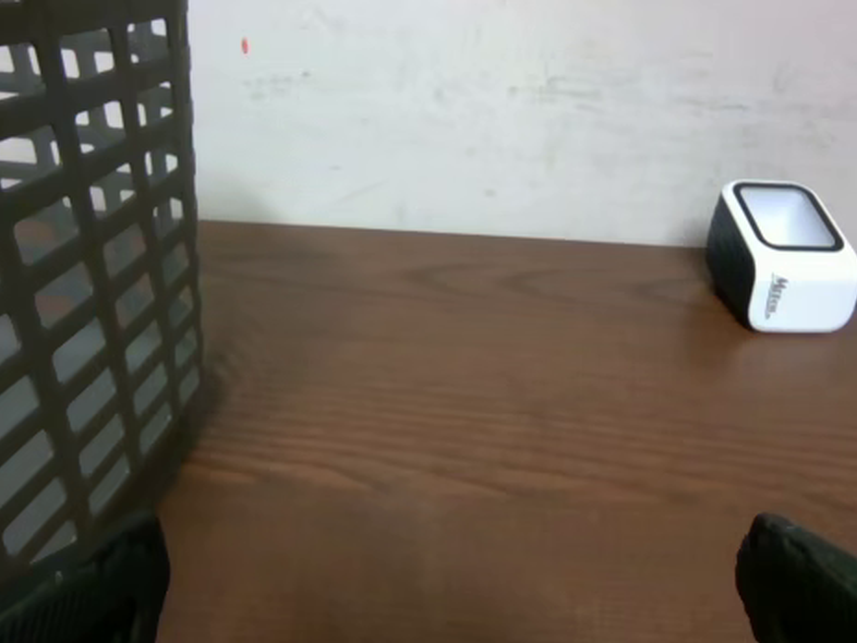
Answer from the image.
Operator: Give the along-axis distance from the fingertip plane to the white barcode scanner @ <782, 257>.
Robot: Approx. 13.7in
Operator: State whether the white barcode scanner @ <782, 257> appears left or right of the gripper.
Robot: Right
